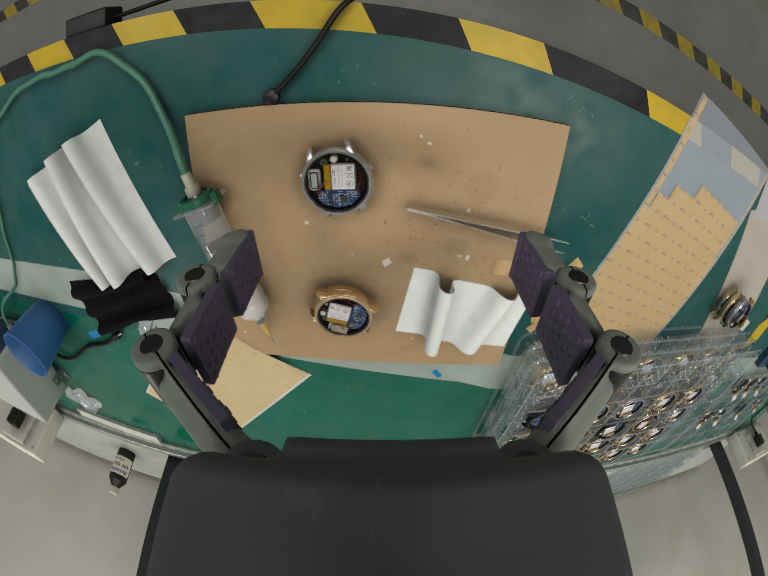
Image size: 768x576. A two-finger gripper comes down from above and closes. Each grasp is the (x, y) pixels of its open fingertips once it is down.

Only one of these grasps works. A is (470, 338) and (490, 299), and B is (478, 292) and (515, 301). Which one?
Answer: B

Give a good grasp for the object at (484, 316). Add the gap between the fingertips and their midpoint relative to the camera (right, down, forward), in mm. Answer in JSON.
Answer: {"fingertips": [[456, 352], [507, 280]], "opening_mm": 89, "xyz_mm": [80, 27, 283]}

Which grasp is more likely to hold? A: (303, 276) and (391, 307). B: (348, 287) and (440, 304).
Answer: A

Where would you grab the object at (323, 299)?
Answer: [[299, 294], [391, 307]]

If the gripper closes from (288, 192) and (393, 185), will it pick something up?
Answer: Yes

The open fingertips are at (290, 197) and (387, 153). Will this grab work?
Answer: Yes

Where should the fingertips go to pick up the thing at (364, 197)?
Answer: [[285, 163], [387, 194]]

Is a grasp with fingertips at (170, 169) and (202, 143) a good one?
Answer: Yes

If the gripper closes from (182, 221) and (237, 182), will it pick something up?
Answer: Yes

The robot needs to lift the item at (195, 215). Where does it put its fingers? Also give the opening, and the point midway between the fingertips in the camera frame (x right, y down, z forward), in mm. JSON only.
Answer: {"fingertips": [[174, 181], [205, 150]], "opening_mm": 35, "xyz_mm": [-127, -79, 193]}

